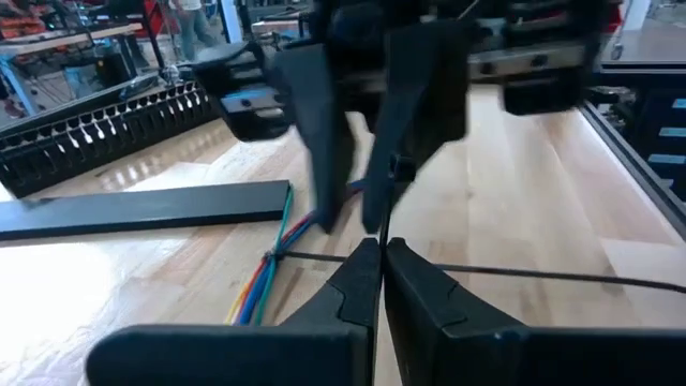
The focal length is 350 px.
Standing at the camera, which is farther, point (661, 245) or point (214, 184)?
point (214, 184)

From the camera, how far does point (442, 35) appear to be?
12.8cm

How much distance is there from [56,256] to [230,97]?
0.201 m

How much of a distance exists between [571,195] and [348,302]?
0.954ft

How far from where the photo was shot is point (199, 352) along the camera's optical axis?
35mm

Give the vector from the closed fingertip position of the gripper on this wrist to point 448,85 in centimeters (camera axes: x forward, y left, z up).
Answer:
(3.2, -3.2, 6.4)

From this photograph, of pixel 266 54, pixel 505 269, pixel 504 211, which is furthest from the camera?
pixel 504 211

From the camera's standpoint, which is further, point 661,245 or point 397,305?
point 661,245

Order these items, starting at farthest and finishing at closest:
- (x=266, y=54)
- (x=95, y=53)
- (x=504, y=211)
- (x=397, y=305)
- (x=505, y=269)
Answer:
(x=95, y=53) → (x=504, y=211) → (x=505, y=269) → (x=266, y=54) → (x=397, y=305)

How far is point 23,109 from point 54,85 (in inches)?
14.05

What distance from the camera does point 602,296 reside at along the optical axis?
0.200 m

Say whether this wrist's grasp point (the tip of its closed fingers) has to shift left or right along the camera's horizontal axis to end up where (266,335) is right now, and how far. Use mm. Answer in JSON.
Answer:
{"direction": "left", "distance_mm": 18}

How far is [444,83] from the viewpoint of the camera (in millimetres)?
141

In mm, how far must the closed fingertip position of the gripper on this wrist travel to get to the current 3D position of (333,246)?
145

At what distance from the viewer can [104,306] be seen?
21.7 centimetres

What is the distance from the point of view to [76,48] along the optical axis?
10.287ft

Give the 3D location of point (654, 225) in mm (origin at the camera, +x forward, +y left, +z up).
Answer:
(249, -224, -21)

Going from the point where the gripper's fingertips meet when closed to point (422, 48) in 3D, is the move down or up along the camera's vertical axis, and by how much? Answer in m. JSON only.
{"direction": "up", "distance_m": 0.075}

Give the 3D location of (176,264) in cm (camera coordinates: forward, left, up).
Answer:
(24.6, 12.0, -4.8)

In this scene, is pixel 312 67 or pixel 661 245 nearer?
pixel 312 67

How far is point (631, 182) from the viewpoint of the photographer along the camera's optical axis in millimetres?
296

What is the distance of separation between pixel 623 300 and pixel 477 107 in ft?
1.087

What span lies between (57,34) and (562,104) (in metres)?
4.101

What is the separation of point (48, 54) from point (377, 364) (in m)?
4.070

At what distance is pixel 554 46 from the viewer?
0.457ft

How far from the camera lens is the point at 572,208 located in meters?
0.272

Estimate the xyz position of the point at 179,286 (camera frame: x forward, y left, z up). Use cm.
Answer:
(22.7, 10.9, -5.9)
